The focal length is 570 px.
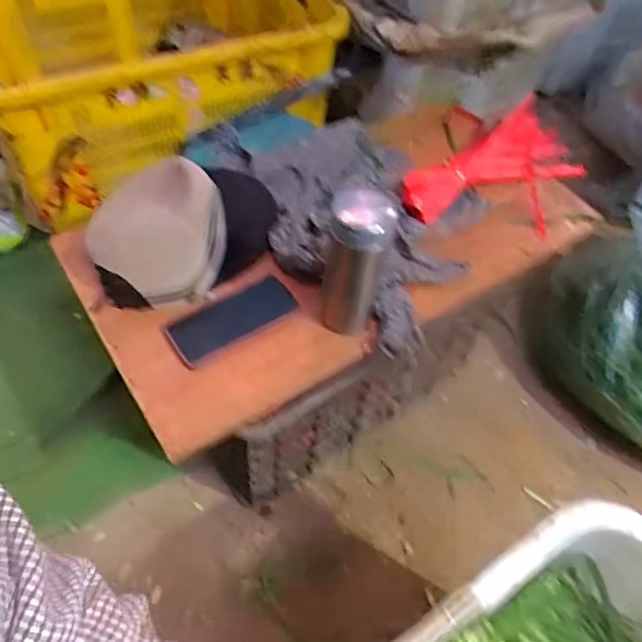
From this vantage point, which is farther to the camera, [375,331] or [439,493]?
[439,493]

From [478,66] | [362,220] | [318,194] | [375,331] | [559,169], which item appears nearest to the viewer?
[362,220]

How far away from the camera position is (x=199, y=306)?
0.754 metres

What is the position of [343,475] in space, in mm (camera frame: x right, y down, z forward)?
(37, 253, 940)

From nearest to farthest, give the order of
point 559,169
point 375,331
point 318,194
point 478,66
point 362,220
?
point 362,220 < point 375,331 < point 318,194 < point 559,169 < point 478,66

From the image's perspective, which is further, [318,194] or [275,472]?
[318,194]

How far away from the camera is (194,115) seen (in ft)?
3.484

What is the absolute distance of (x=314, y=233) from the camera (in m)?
0.806

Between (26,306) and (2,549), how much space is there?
2.816ft

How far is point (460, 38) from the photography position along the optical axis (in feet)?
3.850

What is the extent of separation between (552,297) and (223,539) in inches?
28.74

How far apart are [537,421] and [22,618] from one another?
92.9cm

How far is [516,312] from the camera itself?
3.562 feet

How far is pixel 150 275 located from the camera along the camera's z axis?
0.767 meters

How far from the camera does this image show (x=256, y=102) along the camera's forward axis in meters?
1.136

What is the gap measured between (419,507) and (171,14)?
4.091ft

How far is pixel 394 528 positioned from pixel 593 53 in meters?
1.481

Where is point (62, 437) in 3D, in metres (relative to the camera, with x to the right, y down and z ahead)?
(-0.417, 0.187, 0.923)

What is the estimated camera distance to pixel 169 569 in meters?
0.839

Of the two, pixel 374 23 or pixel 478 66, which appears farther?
pixel 478 66

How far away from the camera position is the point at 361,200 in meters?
0.626

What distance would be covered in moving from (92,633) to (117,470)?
60.6 centimetres

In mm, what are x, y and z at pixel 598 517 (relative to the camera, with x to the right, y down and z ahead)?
(255, 181, 527)
